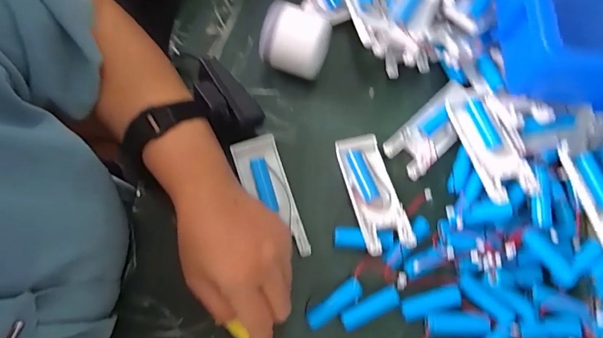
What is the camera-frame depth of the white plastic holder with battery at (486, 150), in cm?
34.8
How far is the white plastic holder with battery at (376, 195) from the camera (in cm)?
34.5
